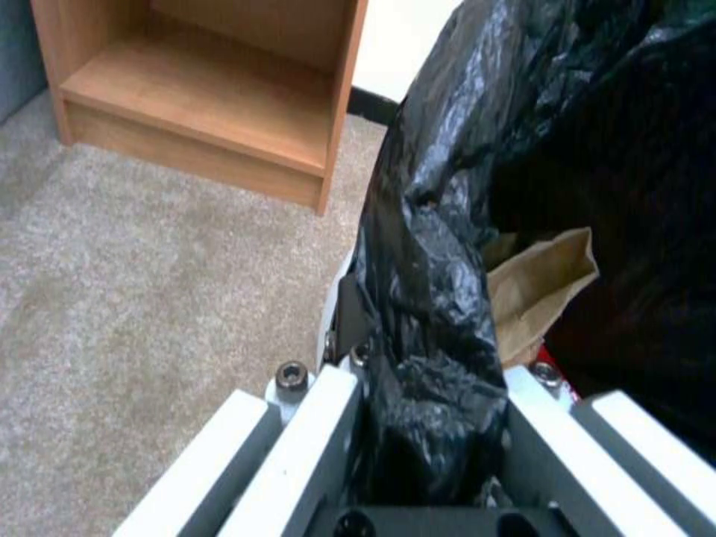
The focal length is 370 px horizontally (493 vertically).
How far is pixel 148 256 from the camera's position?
0.46 meters

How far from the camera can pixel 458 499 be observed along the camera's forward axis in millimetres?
80

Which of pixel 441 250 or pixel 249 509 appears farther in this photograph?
pixel 441 250

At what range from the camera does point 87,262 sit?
43.1cm

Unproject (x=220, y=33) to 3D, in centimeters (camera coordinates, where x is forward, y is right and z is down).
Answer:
(74.4, -28.2, -35.9)

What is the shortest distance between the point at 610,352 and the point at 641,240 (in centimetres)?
5.4

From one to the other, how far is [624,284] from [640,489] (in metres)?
0.17

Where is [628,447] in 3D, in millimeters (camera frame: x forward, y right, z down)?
(74, 55, 28)

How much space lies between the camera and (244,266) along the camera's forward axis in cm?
50.0

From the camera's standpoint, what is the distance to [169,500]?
0.07 m

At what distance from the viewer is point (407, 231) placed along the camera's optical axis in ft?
0.31

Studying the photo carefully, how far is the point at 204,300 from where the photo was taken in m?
0.45

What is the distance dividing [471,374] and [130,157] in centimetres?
61.8

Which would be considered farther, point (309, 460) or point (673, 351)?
point (673, 351)

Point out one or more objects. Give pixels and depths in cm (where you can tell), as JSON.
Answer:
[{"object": "black bag liner", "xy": [425, 298], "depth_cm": 8.7}, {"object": "brown paper bag", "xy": [537, 291]}]

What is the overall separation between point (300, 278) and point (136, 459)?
25.3 cm

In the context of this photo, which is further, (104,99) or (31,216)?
(104,99)

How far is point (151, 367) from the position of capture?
383 millimetres
